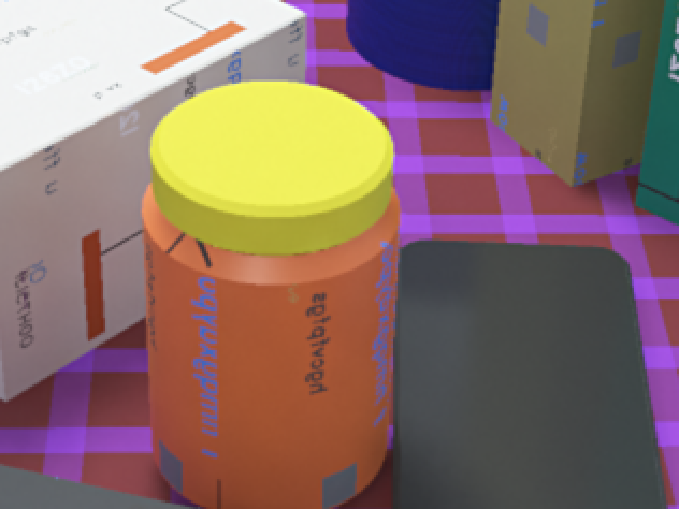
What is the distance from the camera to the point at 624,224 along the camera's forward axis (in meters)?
0.637

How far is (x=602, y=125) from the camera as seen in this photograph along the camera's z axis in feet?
2.112

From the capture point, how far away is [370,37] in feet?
2.321

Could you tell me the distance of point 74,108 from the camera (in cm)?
53.9

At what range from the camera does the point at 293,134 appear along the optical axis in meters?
0.483

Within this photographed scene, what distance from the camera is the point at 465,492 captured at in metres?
0.521

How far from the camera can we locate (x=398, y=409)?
54.8 centimetres
